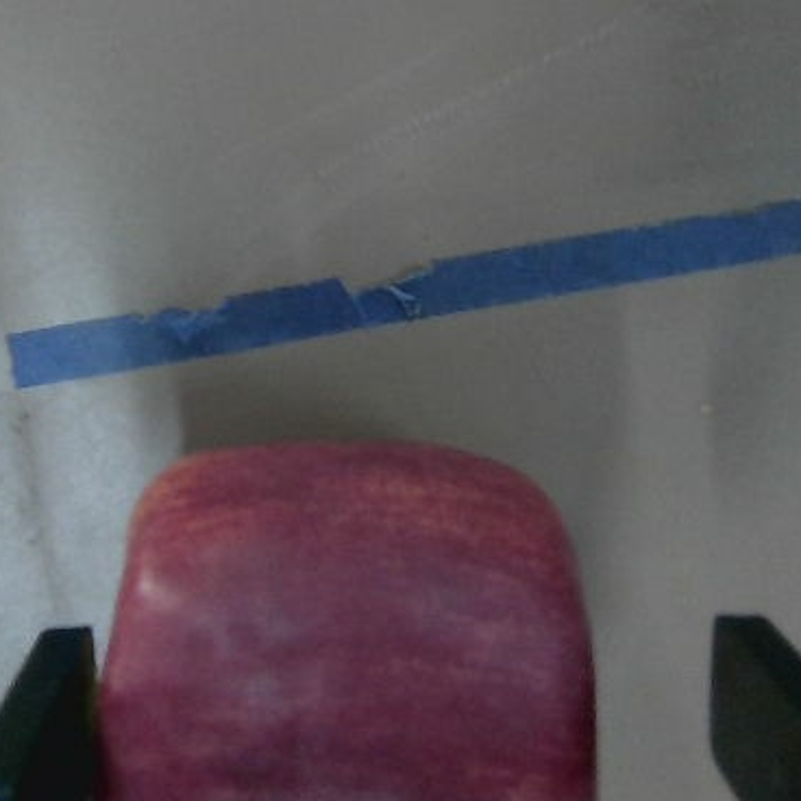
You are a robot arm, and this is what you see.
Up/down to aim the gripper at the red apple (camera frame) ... Up
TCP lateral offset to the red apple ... 0.008 m to the left
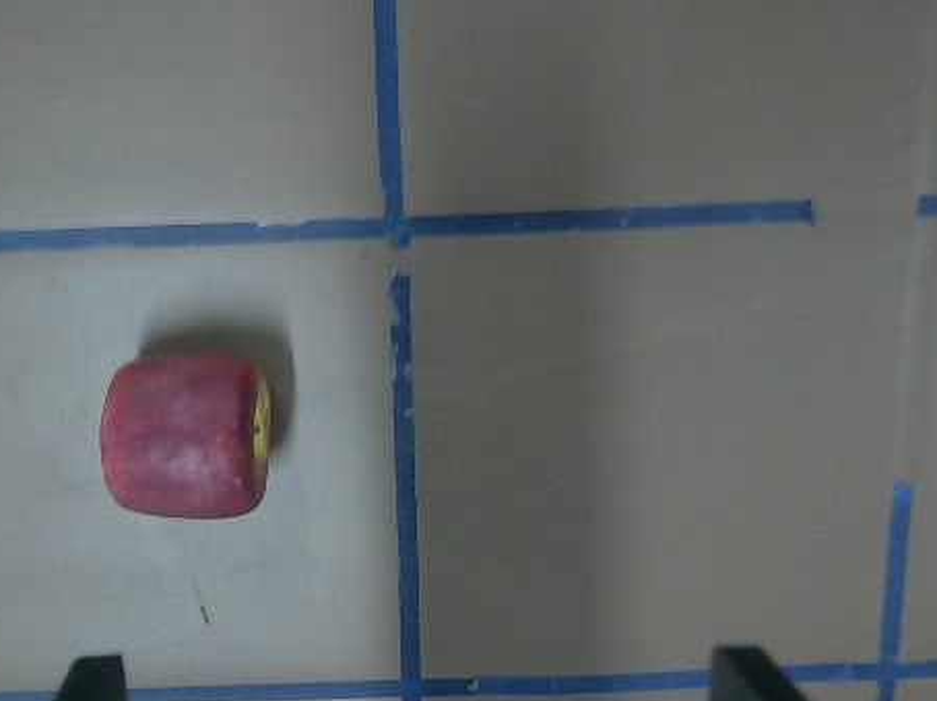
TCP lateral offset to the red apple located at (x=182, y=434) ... 0.079 m to the left
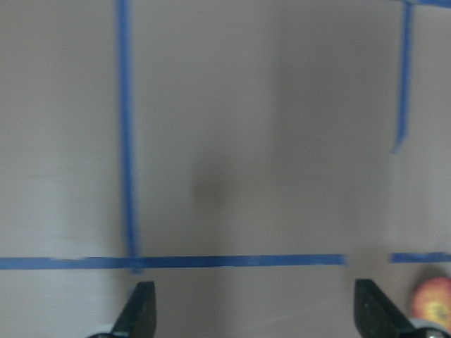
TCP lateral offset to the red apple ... 0.187 m to the right
